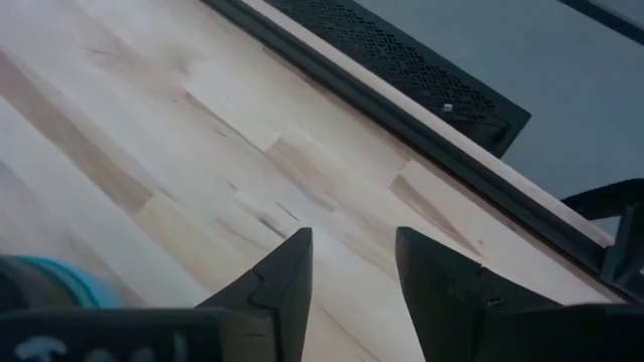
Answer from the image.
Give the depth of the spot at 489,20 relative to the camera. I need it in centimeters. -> 134.5 cm
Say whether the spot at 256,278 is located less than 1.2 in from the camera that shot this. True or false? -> False
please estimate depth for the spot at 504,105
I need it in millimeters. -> 637 mm
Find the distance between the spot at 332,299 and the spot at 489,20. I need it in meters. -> 1.480 m
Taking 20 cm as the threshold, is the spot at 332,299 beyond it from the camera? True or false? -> True
